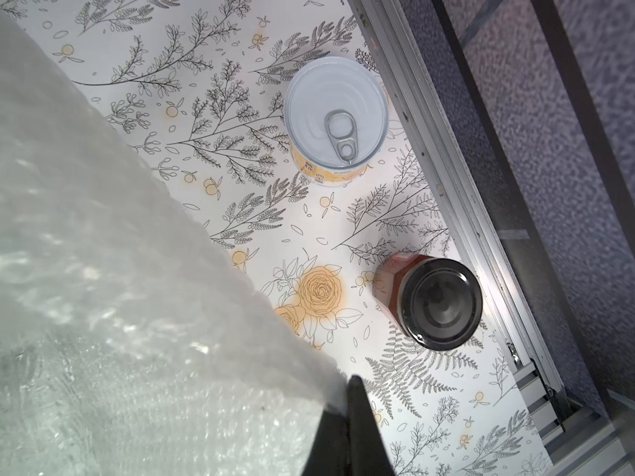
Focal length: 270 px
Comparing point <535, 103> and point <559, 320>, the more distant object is point <559, 320>.
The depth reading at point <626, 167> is 15.6 cm.
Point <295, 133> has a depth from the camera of 19.2 cm.
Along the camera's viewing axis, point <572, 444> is 25.3 cm out.
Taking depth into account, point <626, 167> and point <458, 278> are 13.2 cm apart.
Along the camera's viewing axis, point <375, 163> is 25.3 cm out.
